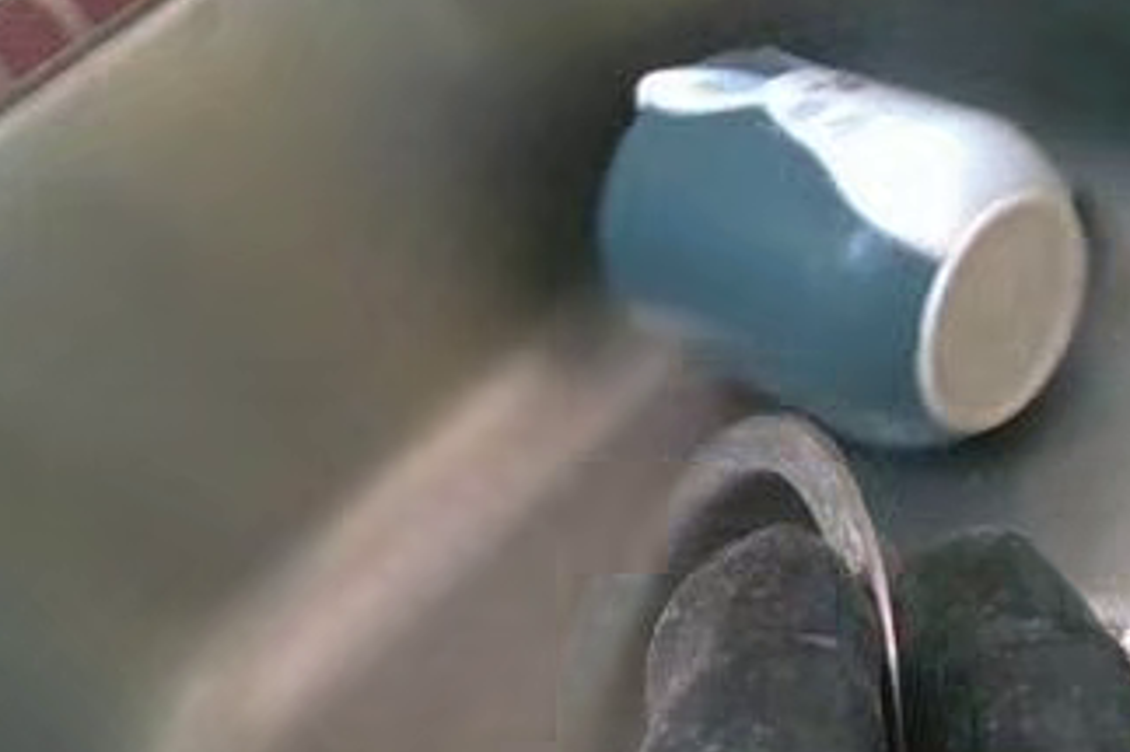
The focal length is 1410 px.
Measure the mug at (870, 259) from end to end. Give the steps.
Actual span ≈ 11.2 cm
Edges: (611, 173), (1073, 327)
Apparent span = √((1073 − 611)² + (327 − 173)²) = 487 px
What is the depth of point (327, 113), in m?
0.317
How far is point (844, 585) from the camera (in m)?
0.085
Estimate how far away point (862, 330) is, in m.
0.298
